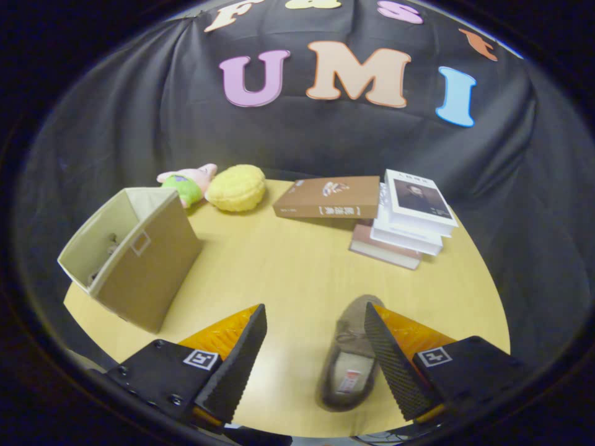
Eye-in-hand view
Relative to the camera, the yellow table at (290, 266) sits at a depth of 417 mm.
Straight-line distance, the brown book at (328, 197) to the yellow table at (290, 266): 216 mm.
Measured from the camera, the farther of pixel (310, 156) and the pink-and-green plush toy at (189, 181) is pixel (310, 156).
